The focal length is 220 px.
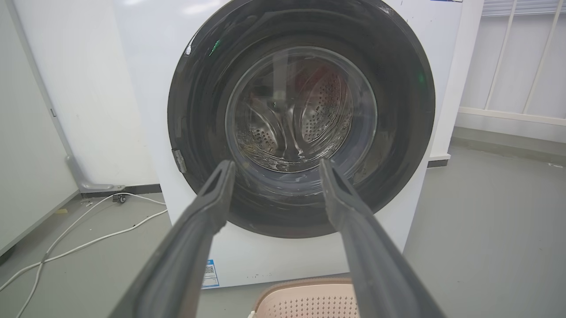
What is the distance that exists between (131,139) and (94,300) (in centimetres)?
64.3

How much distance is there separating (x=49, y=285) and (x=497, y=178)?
6.311 feet

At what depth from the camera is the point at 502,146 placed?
1.361 m

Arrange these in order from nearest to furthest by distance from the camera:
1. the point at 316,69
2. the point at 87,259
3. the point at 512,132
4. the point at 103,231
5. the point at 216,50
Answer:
the point at 216,50 → the point at 316,69 → the point at 87,259 → the point at 103,231 → the point at 512,132

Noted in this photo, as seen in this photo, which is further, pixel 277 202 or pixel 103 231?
pixel 103 231

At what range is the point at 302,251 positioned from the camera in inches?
22.49

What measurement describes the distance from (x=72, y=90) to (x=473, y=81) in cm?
235.9

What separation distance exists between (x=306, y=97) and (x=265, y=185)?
211 millimetres

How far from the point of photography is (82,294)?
61.9 cm

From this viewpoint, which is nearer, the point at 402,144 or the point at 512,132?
the point at 402,144

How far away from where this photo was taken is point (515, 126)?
1.468 meters

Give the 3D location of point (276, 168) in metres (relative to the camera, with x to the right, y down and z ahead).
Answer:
(-0.010, 0.036, 0.508)

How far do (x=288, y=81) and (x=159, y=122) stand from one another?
0.839ft

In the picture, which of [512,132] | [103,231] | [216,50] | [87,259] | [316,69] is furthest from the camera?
[512,132]

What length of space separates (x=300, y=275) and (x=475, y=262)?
0.569m

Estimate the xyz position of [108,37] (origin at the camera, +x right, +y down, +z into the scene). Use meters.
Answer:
(-0.665, -0.445, 0.815)

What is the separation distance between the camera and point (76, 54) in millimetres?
824

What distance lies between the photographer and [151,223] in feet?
2.968

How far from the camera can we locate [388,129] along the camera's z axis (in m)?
0.422

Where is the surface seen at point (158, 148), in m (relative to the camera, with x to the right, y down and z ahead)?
(-0.240, -0.008, 0.423)

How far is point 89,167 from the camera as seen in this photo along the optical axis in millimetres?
1020

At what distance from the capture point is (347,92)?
0.440 meters

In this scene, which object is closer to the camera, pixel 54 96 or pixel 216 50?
pixel 216 50
